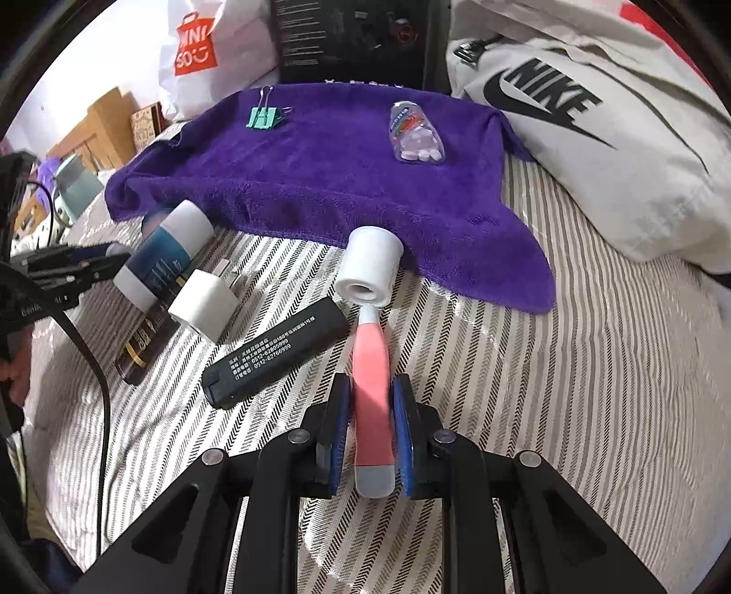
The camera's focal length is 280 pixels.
**Question:** Listing the pink pen-like tube and the dark flat packet seen at (146, 343) by position from left to right, someone accidentally reversed the order. Which ended up last, the dark flat packet seen at (146, 343) or the pink pen-like tube?
(A) the dark flat packet
(B) the pink pen-like tube
**Answer:** (A) the dark flat packet

**Question:** Explaining to a person looking back at the camera: is the black lighter on their right or left relative to the dark flat packet seen at (146, 343)?
(A) left
(B) right
**Answer:** (A) left

